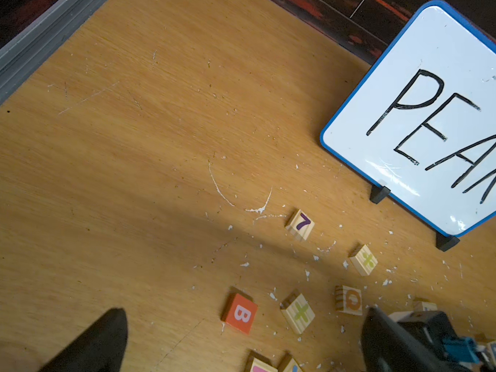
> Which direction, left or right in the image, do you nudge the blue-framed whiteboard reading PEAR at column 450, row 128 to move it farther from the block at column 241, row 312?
right
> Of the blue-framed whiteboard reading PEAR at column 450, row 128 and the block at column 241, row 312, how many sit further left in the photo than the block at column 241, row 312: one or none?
none
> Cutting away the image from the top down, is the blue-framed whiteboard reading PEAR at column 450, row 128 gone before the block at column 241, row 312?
yes
